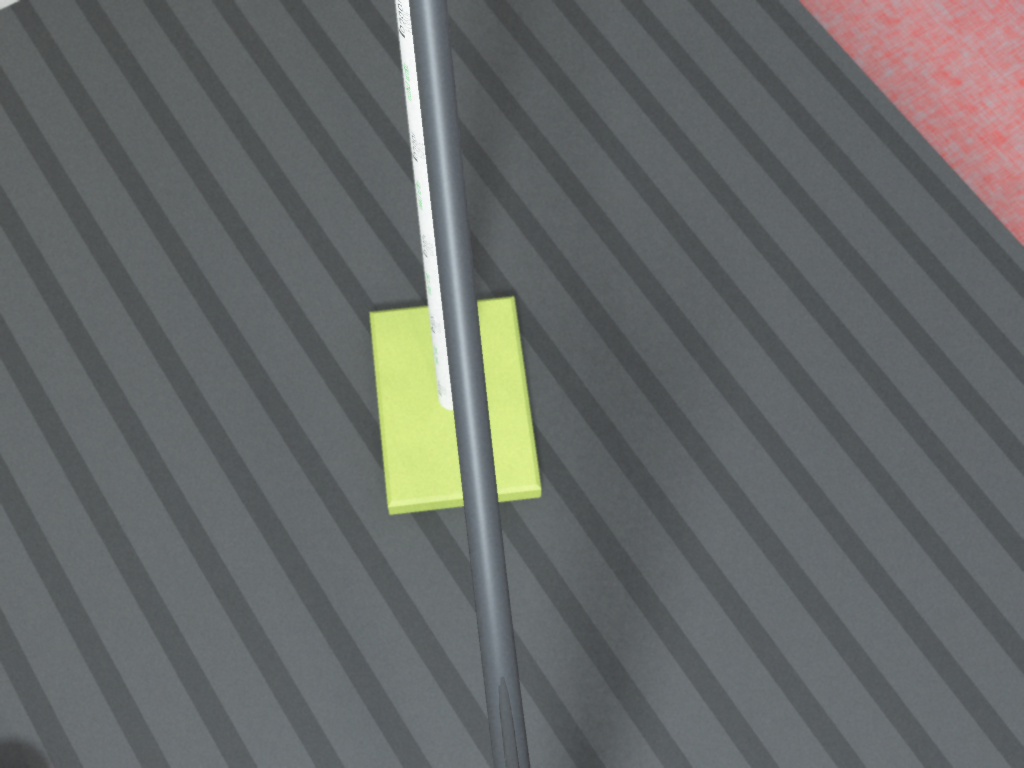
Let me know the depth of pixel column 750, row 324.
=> It's about 0.71 metres away.
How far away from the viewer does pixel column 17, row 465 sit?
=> I'd estimate 0.67 metres.
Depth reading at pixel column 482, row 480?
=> Roughly 0.34 metres.
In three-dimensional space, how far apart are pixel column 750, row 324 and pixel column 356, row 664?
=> Approximately 0.26 metres.
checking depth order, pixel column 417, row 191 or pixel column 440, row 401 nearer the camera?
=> Pixel column 417, row 191 sits closer.
